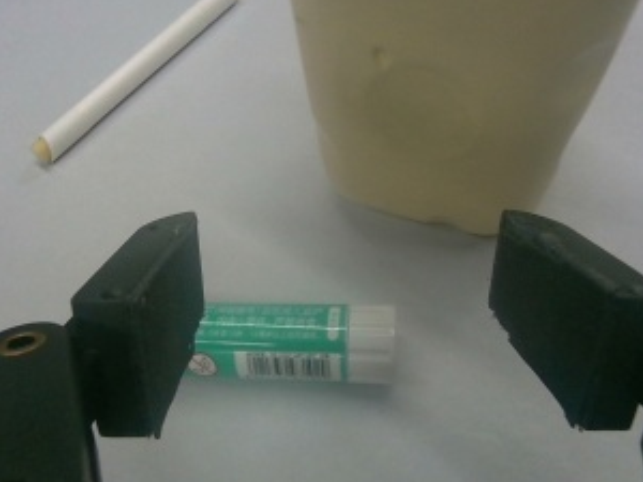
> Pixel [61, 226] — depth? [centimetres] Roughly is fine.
21 centimetres.
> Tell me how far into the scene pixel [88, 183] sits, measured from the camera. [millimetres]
216 millimetres.
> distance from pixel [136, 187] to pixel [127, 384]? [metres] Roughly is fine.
0.16 metres.
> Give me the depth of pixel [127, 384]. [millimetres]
71 millimetres.
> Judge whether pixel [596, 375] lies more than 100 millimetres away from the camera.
No.
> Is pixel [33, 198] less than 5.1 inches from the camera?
No.
